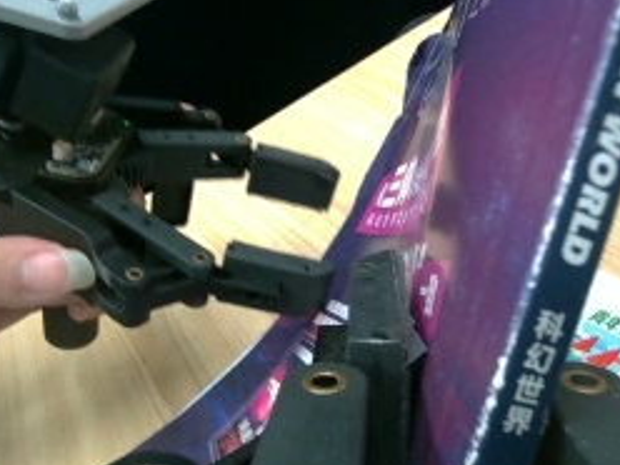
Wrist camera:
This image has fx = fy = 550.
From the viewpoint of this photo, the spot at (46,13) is 0.180 meters away.
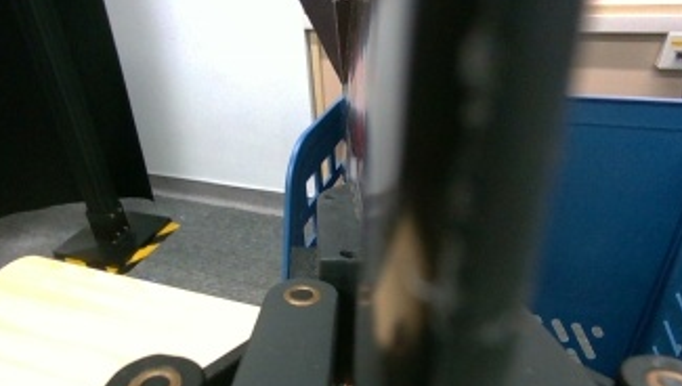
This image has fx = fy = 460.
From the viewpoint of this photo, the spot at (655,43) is 1.139 meters away.
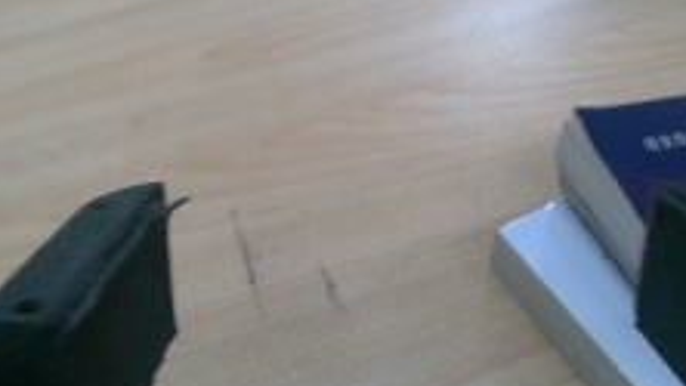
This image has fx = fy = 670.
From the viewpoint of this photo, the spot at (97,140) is 0.237 meters away.
